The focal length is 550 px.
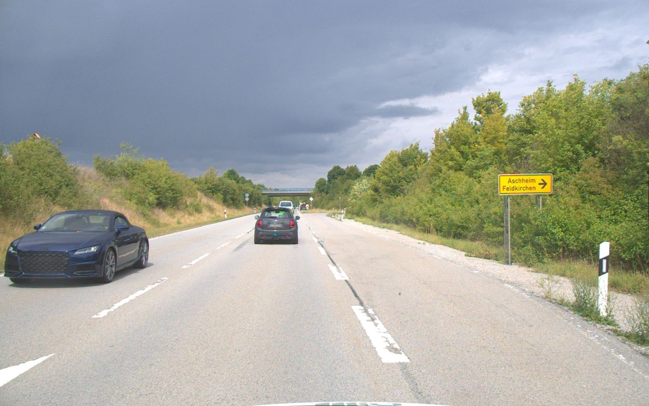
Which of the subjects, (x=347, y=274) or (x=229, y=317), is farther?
(x=347, y=274)

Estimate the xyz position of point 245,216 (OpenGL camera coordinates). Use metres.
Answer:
(-11.67, -2.13, -75.62)

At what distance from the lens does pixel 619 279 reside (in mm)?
12183

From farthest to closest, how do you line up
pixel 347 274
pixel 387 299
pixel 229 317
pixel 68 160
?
pixel 68 160, pixel 347 274, pixel 387 299, pixel 229 317

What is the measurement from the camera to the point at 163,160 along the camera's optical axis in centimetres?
5970

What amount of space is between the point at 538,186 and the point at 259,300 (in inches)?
433

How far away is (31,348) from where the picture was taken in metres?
5.87

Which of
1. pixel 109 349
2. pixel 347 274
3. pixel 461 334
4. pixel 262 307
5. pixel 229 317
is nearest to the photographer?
pixel 109 349

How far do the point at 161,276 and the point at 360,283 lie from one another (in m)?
4.40

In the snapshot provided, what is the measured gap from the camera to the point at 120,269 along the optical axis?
37.5 ft

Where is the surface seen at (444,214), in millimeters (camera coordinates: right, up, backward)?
(6165, -757, -29282)

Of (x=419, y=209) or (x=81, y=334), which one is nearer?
(x=81, y=334)

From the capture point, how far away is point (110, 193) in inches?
1576

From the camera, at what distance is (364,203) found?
67.8m

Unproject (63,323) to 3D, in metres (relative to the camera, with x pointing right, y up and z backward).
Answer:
(-3.50, -1.56, -7.17)

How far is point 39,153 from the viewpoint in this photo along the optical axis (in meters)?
29.5

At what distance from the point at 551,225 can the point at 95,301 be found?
12.8 meters

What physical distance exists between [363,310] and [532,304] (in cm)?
275

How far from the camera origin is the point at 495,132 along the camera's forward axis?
32887 millimetres

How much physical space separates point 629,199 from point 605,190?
0.79 metres

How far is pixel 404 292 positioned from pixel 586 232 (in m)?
8.52

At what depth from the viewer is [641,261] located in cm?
1324
